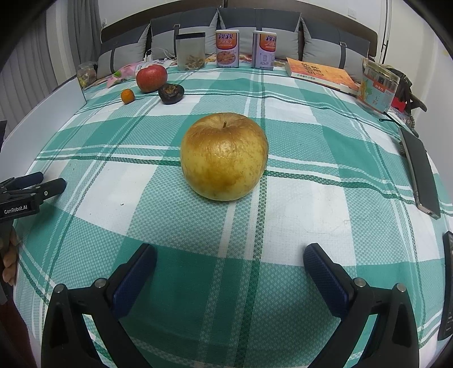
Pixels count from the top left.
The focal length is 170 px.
I want to know how far the red apple at (x=151, y=78) is from the camera. Report lengths in centimetres. Use a full sentence. The red apple at (x=151, y=78) has a depth from the camera of 26.5 cm.
How far should the jaws open to grab the yellow apple at (x=225, y=147)? Report lengths in centimetres. Use a full sentence. Measured across, the yellow apple at (x=225, y=147) comes to 5.9 cm.
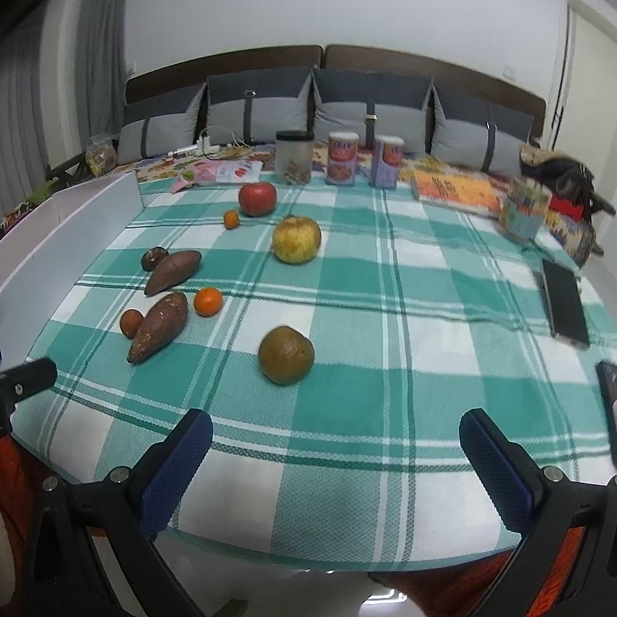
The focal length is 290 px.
I want to know how far the orange book is from the camera. Report lengths in centimetres. Use a full sentence. The orange book has a depth from the camera of 57.9 cm.
How far should the jaws open to grab the larger green-brown round fruit at (x=286, y=352)? Report lengths in centimetres. Use a full sentence. Measured across, the larger green-brown round fruit at (x=286, y=352) comes to 4.6 cm.
